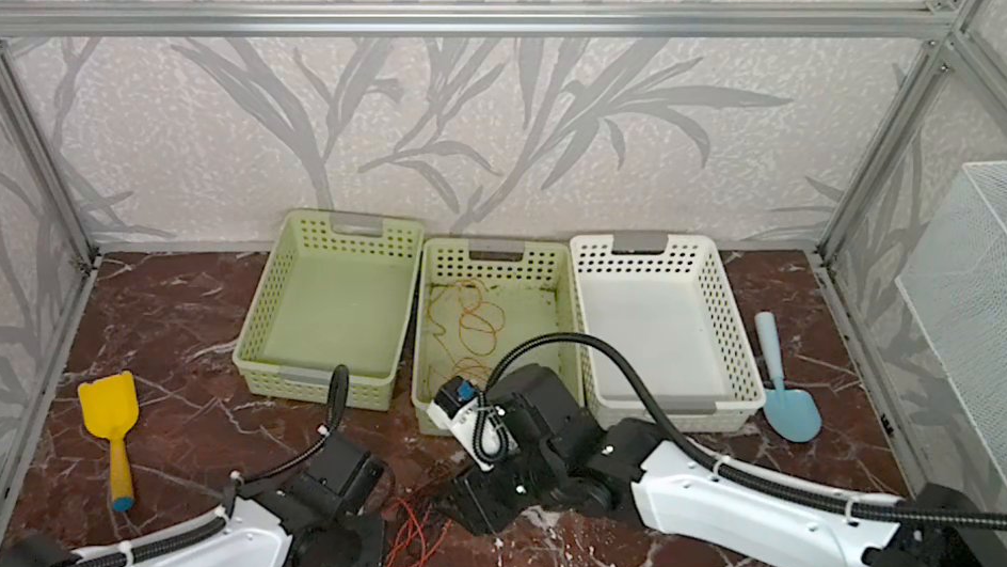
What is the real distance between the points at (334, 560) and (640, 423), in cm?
31.7
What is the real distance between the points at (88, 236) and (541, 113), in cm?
72.9
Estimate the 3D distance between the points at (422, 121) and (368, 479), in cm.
56.9
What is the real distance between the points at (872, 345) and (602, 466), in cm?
76.5
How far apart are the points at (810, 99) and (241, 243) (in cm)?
86.9
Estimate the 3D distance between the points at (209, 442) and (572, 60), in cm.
69.1
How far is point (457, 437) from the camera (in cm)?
77.8
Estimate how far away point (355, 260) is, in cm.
121.2
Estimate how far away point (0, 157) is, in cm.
105.5
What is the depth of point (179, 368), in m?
1.097
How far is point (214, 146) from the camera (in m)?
1.135
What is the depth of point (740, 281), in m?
1.211
